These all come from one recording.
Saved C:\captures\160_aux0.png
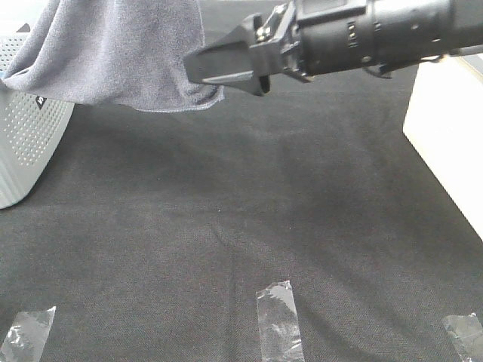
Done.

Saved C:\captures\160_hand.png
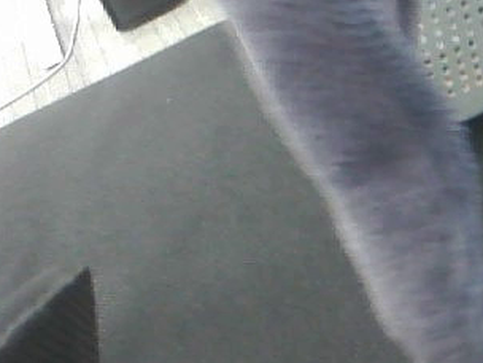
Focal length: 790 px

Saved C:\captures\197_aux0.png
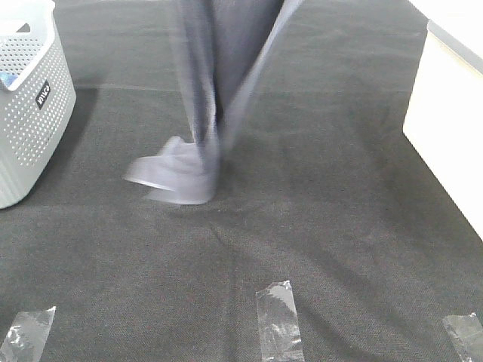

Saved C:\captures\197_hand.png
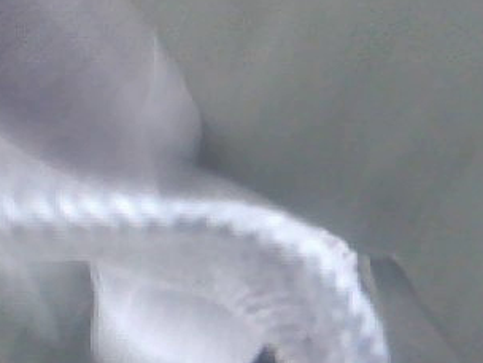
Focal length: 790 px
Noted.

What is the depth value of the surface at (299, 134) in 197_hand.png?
0.593 meters
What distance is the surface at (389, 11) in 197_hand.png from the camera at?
0.631 meters
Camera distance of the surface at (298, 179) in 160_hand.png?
0.535 meters
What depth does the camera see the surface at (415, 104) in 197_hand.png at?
0.605 meters
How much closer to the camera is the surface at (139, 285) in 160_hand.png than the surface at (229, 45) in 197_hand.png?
0.096 meters
